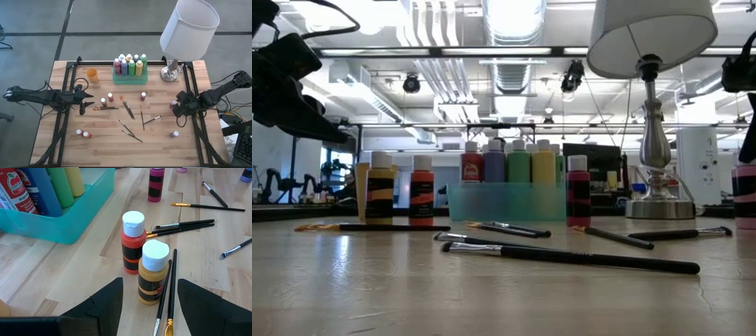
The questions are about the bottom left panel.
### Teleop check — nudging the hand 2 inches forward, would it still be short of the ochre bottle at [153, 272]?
yes

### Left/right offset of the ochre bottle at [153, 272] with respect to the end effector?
right: 0.3 inches

